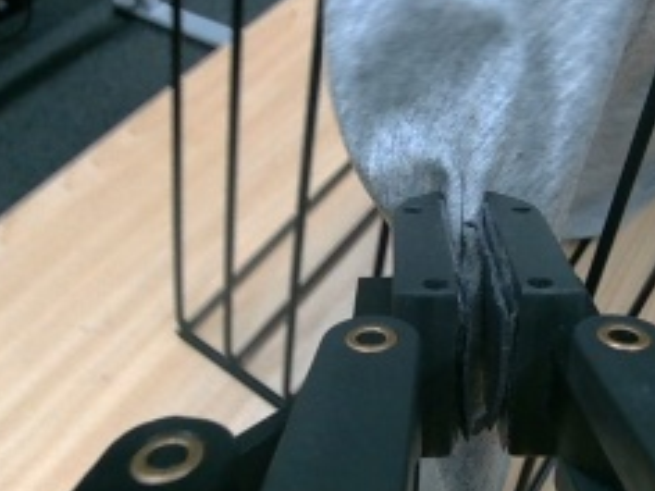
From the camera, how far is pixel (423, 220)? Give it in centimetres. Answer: 10.5
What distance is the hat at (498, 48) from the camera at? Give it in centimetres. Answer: 13.9
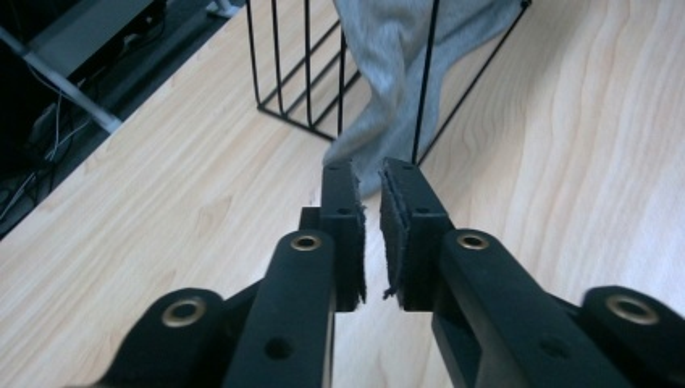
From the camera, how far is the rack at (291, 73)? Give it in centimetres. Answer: 32.8
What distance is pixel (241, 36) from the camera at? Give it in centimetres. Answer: 38.7
